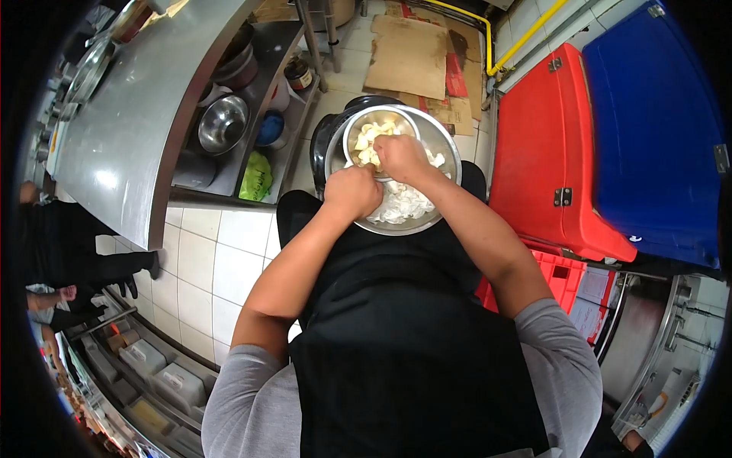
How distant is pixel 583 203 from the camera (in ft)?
1.32

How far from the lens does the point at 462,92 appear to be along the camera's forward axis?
107.8 cm

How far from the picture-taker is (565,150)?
46.8cm

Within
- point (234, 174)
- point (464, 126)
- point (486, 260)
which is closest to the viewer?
point (486, 260)

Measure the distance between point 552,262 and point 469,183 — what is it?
0.40m

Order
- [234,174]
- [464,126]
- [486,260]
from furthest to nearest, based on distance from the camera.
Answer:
[464,126] > [234,174] > [486,260]

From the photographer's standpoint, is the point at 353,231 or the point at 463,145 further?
the point at 463,145

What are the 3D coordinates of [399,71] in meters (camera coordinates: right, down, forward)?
(0.110, -0.785, 1.006)

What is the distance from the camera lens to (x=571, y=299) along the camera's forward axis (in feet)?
2.04

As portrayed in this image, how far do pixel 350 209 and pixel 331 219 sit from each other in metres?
0.04

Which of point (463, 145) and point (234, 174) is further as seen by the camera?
point (463, 145)

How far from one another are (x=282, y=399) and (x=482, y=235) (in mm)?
385

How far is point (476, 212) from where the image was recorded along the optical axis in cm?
39.7

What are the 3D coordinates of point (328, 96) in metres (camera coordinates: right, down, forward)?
(-0.251, -0.656, 1.046)

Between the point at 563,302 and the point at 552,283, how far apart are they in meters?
0.12

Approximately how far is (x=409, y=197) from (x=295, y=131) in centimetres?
61.3

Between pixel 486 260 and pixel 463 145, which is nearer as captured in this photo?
pixel 486 260

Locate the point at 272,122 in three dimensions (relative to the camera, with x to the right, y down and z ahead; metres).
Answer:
(-0.411, -0.404, 0.784)

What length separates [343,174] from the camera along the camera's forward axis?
17.02 inches

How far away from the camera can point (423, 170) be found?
44.4 cm

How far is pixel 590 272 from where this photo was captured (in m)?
1.08

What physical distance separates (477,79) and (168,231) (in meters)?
2.04

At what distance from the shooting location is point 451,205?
1.386 feet
